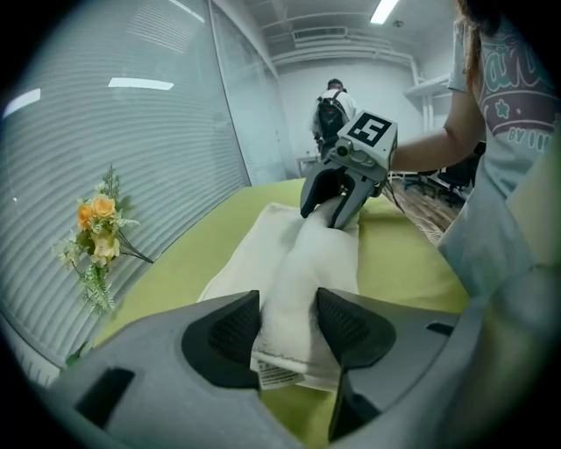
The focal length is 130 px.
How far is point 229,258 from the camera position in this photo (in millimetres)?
228

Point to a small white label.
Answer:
[279, 374]

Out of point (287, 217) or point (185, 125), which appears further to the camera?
point (185, 125)

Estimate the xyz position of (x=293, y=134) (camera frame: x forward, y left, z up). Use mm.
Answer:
(2318, -162, 1774)

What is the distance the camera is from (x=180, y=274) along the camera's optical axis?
20.8 centimetres

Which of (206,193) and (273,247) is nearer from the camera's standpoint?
(273,247)

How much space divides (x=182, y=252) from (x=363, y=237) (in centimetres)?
39.1

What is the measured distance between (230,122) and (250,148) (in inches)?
9.34

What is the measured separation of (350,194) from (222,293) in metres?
0.23

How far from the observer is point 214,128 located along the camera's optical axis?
0.50 m

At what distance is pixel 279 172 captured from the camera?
1.52 meters

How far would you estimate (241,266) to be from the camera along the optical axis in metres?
0.20

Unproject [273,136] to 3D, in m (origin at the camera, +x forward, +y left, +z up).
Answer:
(1.388, 0.130, 1.037)

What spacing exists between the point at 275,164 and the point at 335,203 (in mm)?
1343

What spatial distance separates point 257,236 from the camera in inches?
10.01

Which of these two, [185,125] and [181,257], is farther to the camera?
[185,125]

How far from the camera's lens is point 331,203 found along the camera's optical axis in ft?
0.74

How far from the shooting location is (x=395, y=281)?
12.8cm
